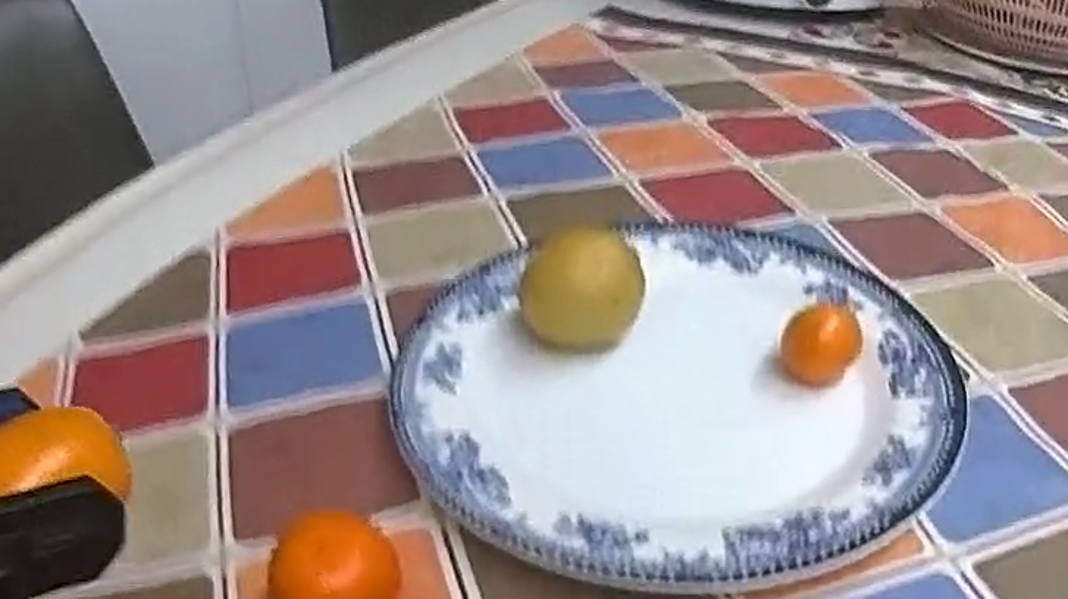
Question: If the yellow fruit near (583,281) were shoved sideways into the small orange near (331,565), which side of the yellow fruit near (583,281) would take the hit, left or right, as the camera sees it?
Answer: Left

Question: Which half, bottom or top, does the small orange near (331,565) occupy after the frame is given a three-quarter turn anticlockwise?
Answer: Top

